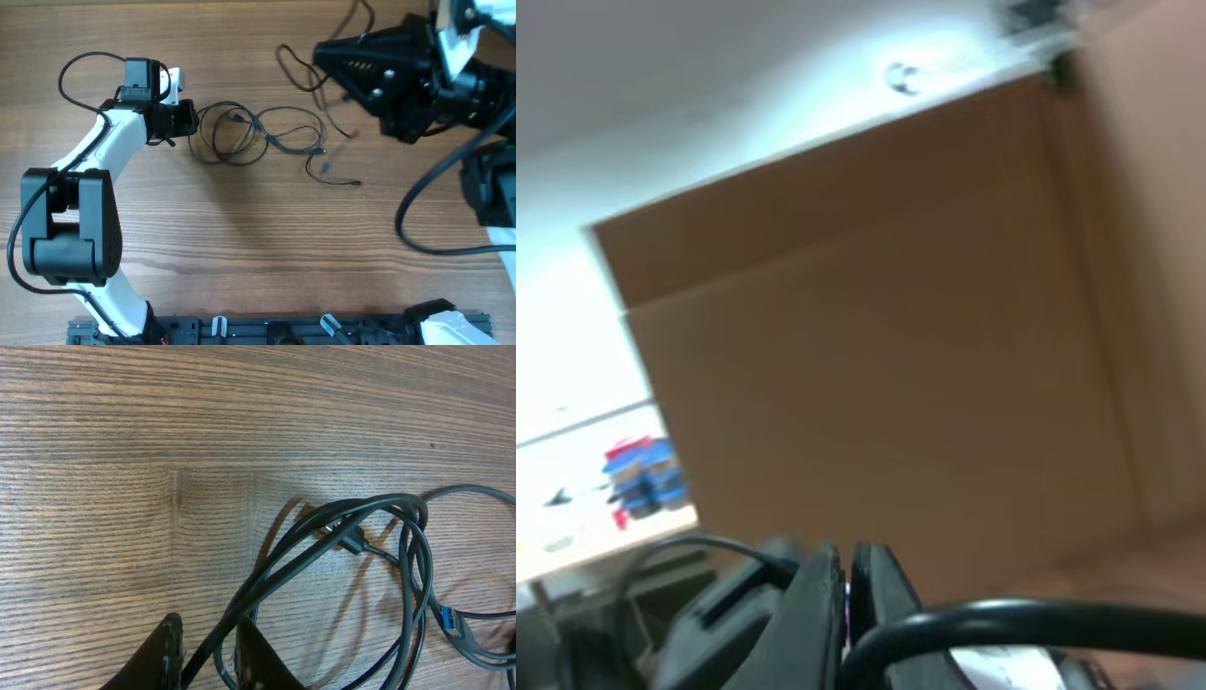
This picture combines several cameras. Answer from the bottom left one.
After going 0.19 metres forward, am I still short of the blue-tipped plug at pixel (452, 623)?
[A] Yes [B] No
[B]
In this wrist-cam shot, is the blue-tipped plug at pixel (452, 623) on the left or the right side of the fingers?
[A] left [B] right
[B]
